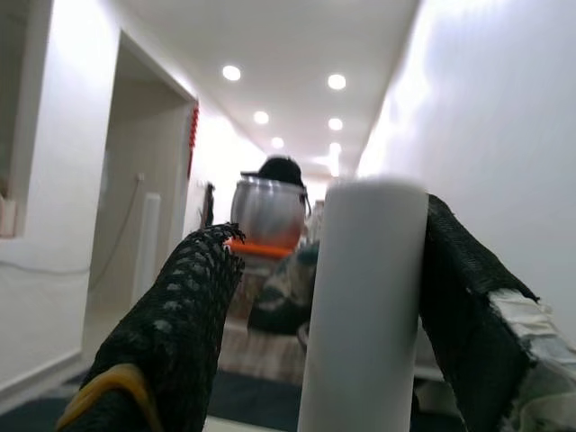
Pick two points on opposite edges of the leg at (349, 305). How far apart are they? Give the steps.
Physical size: about 2.5 cm
Edge pixels: (312, 302), (418, 311)
Apparent size = sqrt((418 - 312)^2 + (311 - 302)^2) = 106 px
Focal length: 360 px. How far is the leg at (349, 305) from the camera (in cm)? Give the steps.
Depth = focal length * physical size / apparent size = 360 * 2.5 / 106 = 8.5 cm
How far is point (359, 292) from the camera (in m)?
0.080
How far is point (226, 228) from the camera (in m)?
0.098
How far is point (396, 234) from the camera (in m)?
0.079
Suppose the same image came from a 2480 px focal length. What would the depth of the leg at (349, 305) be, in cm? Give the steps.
Depth = focal length * physical size / apparent size = 2480 * 2.5 / 106 = 58.5 cm
